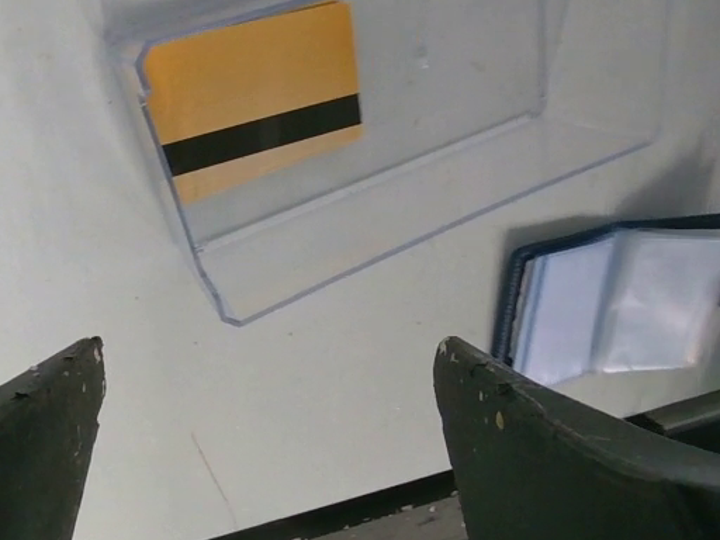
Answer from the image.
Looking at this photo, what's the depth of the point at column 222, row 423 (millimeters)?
approx. 291 mm
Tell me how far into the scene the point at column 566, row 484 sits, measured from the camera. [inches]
approx. 3.5 in
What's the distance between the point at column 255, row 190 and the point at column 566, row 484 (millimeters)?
approx. 191 mm
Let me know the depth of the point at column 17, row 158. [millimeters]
approx. 201 mm
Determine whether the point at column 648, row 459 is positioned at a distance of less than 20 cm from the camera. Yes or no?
yes
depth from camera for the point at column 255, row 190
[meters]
approx. 0.253 m
